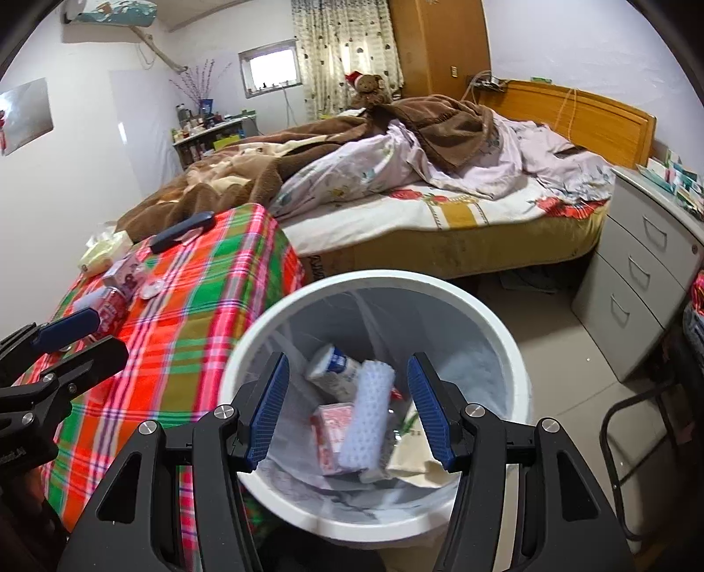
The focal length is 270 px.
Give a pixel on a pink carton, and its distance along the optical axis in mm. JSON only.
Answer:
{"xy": [330, 429], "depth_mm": 234}

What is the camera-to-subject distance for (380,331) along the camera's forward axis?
0.302m

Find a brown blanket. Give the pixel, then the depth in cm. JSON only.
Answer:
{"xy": [273, 176], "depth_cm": 60.9}

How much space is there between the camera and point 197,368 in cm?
22.1

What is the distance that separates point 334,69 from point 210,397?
2.694m

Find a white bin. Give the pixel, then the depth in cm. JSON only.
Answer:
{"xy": [493, 321], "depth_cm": 20.4}

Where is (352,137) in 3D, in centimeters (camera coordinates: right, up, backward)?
(2.4, 51.0, -78.9)

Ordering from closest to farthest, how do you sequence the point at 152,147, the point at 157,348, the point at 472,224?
1. the point at 157,348
2. the point at 472,224
3. the point at 152,147

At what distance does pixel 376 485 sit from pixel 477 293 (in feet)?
2.695

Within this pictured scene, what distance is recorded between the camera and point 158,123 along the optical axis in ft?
5.069

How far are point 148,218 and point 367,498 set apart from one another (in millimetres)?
783

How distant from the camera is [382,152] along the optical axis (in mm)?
683

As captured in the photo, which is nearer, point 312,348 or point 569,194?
point 312,348

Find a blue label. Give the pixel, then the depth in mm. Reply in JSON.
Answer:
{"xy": [335, 363], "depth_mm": 268}

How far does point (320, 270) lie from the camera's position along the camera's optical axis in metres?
0.632

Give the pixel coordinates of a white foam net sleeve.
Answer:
(368, 414)

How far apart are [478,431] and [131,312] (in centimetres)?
42.2

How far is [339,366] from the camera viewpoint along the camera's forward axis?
268 millimetres

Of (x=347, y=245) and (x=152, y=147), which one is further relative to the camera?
(x=152, y=147)

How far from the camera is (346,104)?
6.892 ft

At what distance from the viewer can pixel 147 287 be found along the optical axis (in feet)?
1.100

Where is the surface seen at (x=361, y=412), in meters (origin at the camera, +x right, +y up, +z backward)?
(0.015, -0.107, -0.226)

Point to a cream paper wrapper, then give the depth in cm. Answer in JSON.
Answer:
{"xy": [414, 458], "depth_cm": 18.9}
